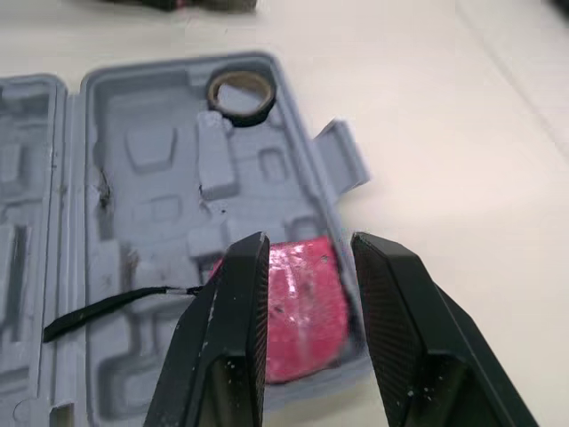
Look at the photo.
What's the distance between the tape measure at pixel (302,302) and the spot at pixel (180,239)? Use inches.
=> 2.8 in.
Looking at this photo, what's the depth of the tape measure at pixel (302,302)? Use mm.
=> 148 mm.
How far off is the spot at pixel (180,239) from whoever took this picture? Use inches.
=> 6.9 in.
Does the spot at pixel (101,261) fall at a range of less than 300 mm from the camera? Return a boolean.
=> True
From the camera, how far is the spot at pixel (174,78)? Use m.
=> 0.219 m.
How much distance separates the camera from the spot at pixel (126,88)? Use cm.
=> 21.7 cm.
